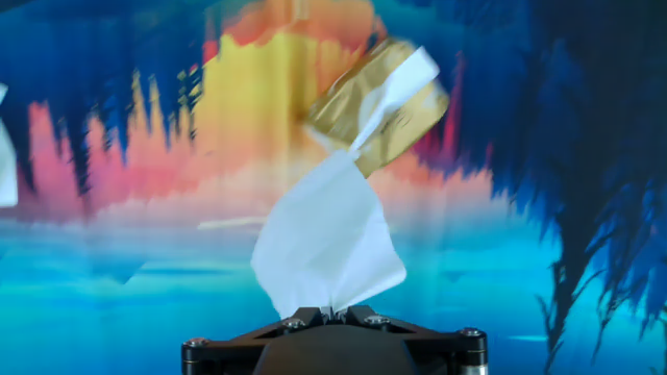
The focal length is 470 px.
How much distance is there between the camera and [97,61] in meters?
0.46

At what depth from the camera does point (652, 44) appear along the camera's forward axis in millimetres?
547

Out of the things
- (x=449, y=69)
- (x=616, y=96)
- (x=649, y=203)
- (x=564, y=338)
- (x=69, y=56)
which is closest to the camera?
(x=69, y=56)

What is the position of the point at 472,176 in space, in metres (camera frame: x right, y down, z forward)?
(0.162, -0.021, 0.565)

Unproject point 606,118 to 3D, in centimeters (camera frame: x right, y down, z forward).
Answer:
(32.3, -9.1, 56.9)

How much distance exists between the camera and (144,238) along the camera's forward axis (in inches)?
20.58

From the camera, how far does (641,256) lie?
65.0 centimetres

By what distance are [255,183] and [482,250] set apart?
0.30m

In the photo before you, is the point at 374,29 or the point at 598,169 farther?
the point at 598,169

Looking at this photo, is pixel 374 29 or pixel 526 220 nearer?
pixel 374 29

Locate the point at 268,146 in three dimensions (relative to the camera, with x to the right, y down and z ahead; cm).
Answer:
(-7.5, -5.2, 50.9)

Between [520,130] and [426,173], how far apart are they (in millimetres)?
121

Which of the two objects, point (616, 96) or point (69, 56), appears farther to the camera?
point (616, 96)

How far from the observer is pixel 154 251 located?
0.53 metres

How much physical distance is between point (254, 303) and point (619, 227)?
0.49 m

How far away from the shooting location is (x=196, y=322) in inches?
22.39

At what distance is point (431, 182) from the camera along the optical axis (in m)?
0.56

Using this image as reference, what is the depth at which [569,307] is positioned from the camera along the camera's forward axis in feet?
2.16

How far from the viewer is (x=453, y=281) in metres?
0.61

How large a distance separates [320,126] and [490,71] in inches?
8.05

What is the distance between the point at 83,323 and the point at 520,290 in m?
0.55

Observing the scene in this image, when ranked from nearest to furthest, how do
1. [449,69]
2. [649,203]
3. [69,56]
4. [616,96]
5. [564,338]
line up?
1. [69,56]
2. [449,69]
3. [616,96]
4. [649,203]
5. [564,338]

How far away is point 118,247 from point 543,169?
50.5cm
